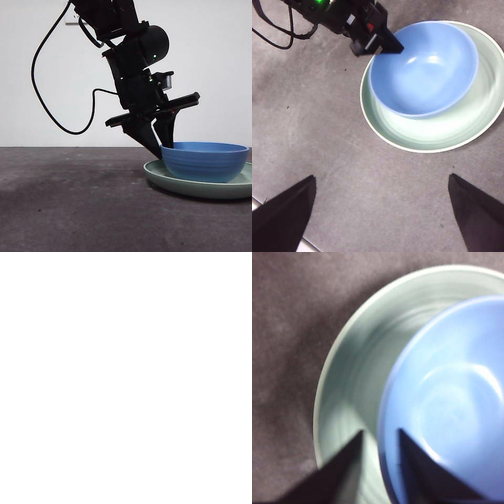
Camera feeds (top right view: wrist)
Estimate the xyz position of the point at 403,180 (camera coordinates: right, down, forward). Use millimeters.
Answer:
(34, 73, 315)

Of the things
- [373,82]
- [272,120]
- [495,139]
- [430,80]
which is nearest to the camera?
[495,139]

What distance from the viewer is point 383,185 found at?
32.2 centimetres

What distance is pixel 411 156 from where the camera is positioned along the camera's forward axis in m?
0.322

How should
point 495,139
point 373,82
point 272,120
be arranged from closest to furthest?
point 495,139
point 373,82
point 272,120

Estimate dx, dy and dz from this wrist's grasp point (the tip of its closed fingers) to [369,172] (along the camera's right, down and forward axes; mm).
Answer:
(-15, 37, 211)

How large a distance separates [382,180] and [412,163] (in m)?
0.048

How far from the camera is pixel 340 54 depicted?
0.424 metres

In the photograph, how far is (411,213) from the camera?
297 millimetres

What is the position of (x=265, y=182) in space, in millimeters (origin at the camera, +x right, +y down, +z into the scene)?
(-181, 91, 386)

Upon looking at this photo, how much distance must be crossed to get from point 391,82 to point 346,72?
0.318 ft

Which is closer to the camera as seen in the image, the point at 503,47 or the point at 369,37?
the point at 369,37

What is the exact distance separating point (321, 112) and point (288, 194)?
30.7 cm

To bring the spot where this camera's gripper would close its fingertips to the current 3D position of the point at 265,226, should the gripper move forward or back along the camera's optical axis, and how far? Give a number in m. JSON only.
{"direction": "back", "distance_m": 0.043}

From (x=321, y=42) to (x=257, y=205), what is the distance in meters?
0.304

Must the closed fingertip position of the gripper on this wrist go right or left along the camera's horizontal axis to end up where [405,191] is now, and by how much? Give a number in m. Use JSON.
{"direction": "right", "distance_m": 0.033}

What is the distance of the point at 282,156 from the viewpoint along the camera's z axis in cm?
39.3

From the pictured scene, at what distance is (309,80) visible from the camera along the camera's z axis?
429 mm

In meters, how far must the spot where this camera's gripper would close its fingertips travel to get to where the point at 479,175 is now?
0.205

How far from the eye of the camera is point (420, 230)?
288mm

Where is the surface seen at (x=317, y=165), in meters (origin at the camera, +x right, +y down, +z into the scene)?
(-0.093, 0.060, 0.366)

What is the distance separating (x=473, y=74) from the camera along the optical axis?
286 millimetres

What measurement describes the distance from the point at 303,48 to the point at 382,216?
1.122 feet

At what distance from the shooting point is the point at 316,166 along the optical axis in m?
0.366

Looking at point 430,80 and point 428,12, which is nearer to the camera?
point 430,80

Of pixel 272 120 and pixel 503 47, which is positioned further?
pixel 272 120
